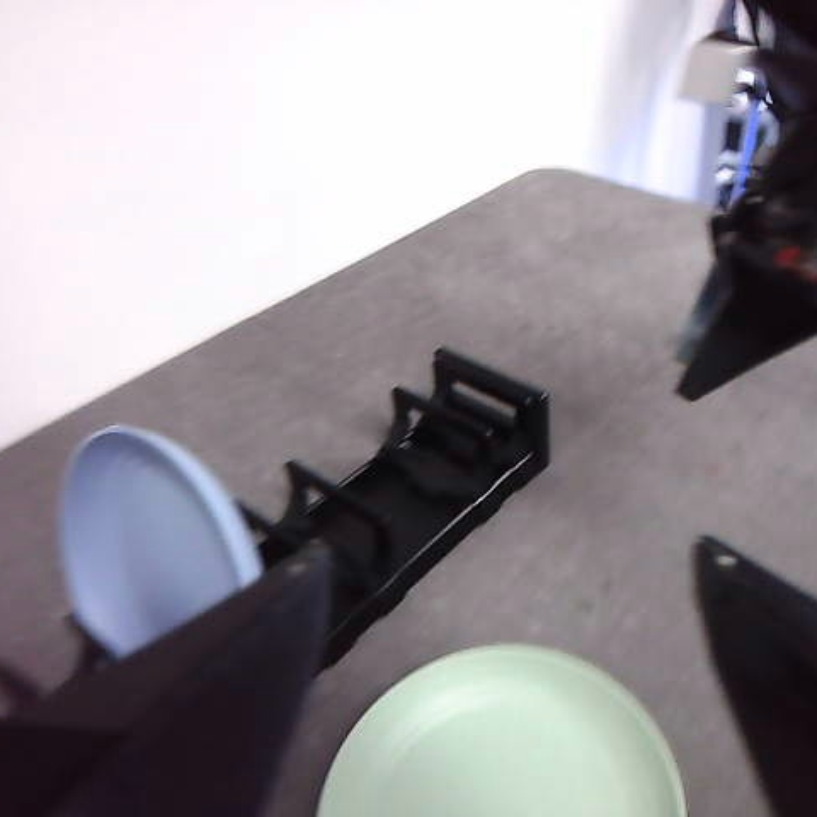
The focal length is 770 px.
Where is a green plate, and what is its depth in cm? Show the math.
Location: (506, 731)
Edges: (353, 731), (659, 731)
Apparent size = 659 − 353 = 306 px
Actual size ≈ 18.3 cm
Distance from the camera = focal length × actual size ÷ apparent size = 770 × 18.3 ÷ 306 = 46.0 cm
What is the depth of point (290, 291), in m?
0.918
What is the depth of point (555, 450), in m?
0.690
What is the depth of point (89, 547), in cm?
51.0
